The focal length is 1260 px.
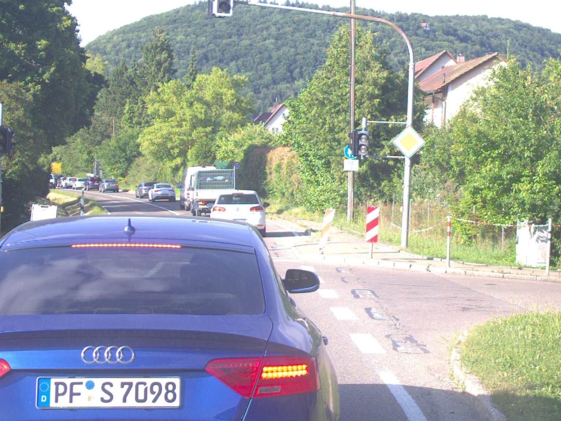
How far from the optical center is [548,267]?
1080 inches

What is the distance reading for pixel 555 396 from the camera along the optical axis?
8772 mm

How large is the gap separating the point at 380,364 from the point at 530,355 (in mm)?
1362

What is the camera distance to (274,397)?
180 inches

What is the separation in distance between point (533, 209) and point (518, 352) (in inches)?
658

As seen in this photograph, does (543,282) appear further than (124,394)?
Yes

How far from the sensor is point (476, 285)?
22432mm

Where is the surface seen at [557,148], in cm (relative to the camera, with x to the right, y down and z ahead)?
(617, -138, 2809)

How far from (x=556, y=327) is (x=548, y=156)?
14600mm

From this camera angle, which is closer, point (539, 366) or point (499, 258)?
point (539, 366)

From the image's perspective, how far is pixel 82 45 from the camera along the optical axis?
236 ft

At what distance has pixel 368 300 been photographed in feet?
58.4

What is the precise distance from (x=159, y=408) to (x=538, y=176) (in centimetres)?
2427

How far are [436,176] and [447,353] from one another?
3348cm

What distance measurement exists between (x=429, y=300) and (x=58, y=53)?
54925 mm

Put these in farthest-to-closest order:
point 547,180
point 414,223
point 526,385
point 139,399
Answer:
point 414,223, point 547,180, point 526,385, point 139,399

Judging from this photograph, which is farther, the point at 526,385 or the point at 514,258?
the point at 514,258

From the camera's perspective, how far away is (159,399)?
462cm

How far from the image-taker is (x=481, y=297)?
64.7 ft

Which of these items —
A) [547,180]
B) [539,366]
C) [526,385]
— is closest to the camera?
[526,385]

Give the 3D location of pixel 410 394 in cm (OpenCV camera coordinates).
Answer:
(98, 138, 952)

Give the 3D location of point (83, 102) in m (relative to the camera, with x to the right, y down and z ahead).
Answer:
(-11.22, -6.12, 72.03)

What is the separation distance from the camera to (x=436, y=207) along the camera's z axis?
40.8m
